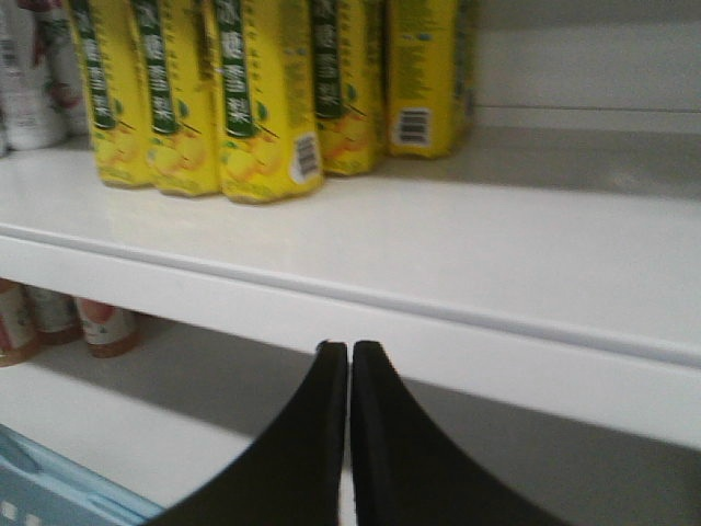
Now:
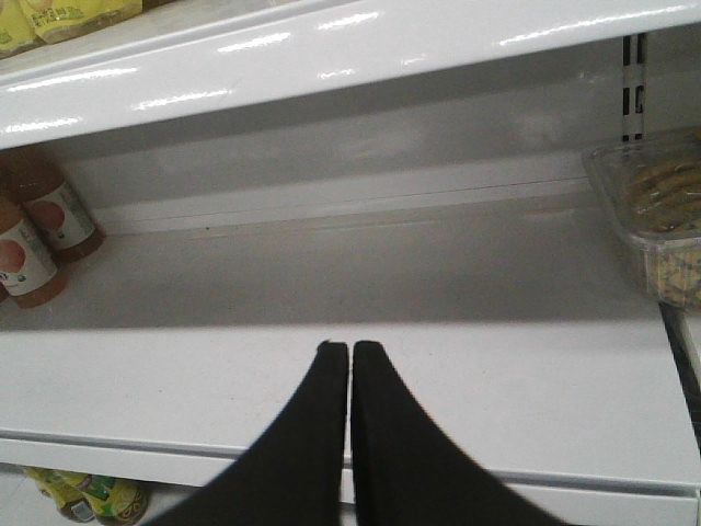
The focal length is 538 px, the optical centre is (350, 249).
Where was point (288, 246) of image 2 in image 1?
hidden
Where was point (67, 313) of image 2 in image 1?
[133, 378]
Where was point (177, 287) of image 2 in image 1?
[243, 386]
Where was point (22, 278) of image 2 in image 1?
[102, 330]
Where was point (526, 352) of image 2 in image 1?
out of view
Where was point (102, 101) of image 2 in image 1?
[283, 330]
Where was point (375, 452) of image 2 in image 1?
on the gripper
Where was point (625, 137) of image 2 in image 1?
out of view
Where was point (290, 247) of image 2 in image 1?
hidden
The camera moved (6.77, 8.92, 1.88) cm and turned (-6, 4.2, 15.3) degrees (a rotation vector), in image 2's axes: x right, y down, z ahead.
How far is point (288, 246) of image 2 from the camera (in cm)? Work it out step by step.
Match in image 1: hidden, so can't triangulate
Estimated depth ≈ 66.0 cm
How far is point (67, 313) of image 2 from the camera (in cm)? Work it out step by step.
Match in image 1: (133, 378)
Lens distortion: small
Corrected for the turn = (133, 378) rotated by (6, -4.2, -15.3) degrees = (127, 381)
Parallax in y = 381 - 313 = 68 px
Pixels from centre = 381 - 249 = 132 px
Depth = (focal length × move down - pixels from centre × move ahead) / parallax = (538 × 8.92 - 132 × 1.88) / 68 = (4798.96 - 248.16) / 68 = 4550.8 / 68 = 66.9 cm
